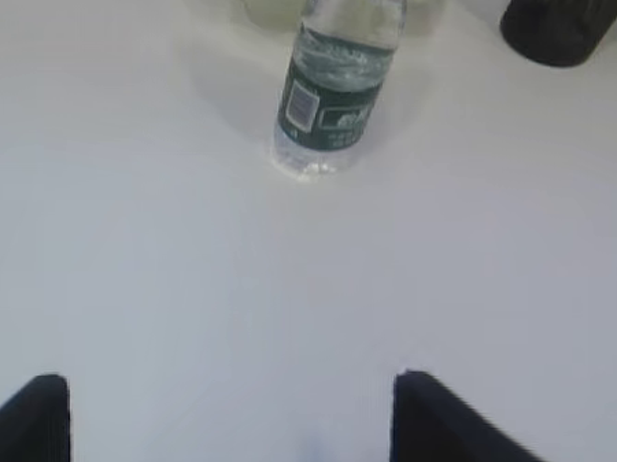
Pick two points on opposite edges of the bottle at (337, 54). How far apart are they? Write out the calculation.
Actual size ≈ 5.6 cm
Endpoints: (294, 42), (387, 68)
Size in the image = √((387 - 294)² + (68 - 42)²) = 97 px
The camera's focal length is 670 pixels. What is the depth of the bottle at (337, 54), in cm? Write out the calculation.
Distance from the camera = focal length × actual size / size in the image = 670 × 5.6 / 97 = 38.7 cm
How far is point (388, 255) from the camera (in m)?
0.435
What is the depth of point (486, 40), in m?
0.573
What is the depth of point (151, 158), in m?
0.460
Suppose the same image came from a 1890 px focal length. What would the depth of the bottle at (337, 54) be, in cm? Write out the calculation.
Distance from the camera = focal length × actual size / size in the image = 1890 × 5.6 / 97 = 109.1 cm
